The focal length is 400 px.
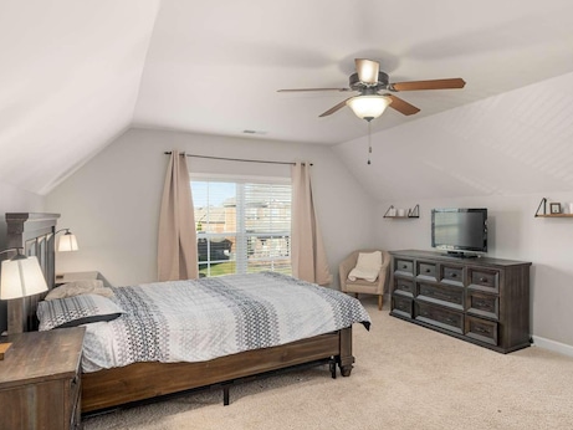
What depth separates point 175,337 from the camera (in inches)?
110

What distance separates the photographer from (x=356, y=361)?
3682mm

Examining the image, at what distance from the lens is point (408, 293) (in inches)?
199

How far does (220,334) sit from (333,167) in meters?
3.90

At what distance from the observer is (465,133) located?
4.02 metres

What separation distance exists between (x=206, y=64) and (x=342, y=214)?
384cm

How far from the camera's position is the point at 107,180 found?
503 cm

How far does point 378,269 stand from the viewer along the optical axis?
18.7 feet

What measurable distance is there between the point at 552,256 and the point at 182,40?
3909 millimetres

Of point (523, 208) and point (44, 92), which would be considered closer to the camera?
point (44, 92)

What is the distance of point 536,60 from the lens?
2606 mm

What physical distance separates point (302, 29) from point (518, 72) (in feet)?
5.64

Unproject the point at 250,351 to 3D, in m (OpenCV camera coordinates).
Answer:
(-0.26, 1.03, 3.00)

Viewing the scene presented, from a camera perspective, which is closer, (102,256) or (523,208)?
(523,208)

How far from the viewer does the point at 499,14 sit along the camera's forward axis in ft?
6.66

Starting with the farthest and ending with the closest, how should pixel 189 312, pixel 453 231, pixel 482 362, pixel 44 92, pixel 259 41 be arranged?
pixel 453 231, pixel 482 362, pixel 189 312, pixel 259 41, pixel 44 92

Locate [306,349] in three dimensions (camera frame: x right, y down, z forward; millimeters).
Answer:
(169, 1099, 3207)

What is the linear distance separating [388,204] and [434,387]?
362 cm

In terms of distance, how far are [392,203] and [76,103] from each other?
15.7ft

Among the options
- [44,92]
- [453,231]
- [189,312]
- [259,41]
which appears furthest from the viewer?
[453,231]

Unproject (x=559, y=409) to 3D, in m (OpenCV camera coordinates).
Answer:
(1.94, 1.38, 2.61)

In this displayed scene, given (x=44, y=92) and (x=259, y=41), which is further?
(x=259, y=41)

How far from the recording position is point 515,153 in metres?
3.78
